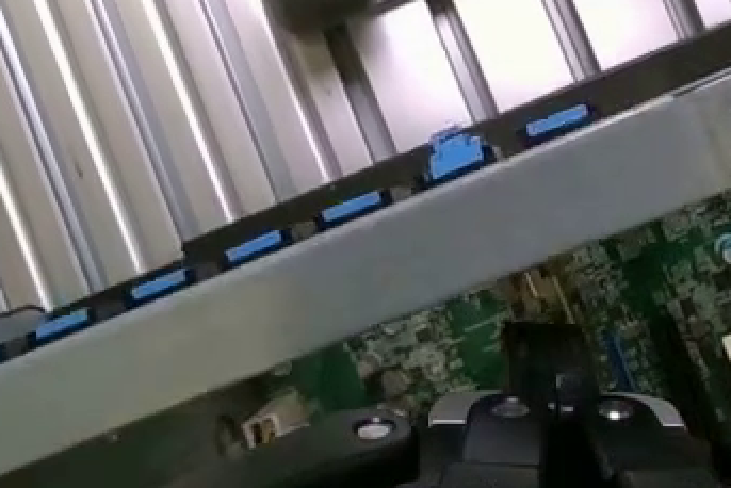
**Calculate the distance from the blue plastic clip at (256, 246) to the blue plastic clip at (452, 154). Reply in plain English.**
Roughly 4.0 cm in a straight line.

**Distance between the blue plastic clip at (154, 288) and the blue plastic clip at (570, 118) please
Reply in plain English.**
It comes to 8.4 cm.

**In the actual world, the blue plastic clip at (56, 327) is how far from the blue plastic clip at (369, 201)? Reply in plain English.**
6.5 cm or so.

